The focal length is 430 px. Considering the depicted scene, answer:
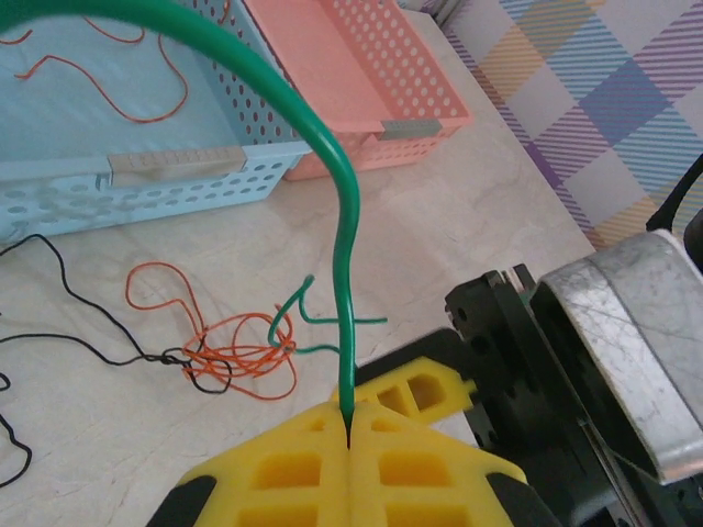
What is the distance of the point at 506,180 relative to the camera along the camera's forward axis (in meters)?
0.592

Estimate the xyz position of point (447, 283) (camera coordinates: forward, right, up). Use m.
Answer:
(0.433, 0.103, -0.019)

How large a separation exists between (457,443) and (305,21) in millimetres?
568

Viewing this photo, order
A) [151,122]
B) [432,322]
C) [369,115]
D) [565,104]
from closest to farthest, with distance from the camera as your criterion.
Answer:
[151,122] < [432,322] < [369,115] < [565,104]

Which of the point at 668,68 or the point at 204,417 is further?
the point at 668,68

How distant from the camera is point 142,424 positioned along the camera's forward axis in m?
0.249

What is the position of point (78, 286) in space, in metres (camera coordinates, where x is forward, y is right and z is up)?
(0.267, -0.166, -0.013)

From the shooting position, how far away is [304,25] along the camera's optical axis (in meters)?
0.522

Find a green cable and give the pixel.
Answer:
(343, 275)

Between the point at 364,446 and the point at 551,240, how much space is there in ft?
1.895

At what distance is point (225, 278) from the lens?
1.044ft

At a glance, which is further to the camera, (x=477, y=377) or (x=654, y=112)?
(x=654, y=112)

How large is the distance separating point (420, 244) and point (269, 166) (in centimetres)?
18.9

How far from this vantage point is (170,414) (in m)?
0.258

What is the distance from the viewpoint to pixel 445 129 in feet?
1.393

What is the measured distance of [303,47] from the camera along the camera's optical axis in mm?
500

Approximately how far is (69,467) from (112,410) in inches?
1.31

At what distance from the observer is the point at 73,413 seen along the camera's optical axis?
0.235 m
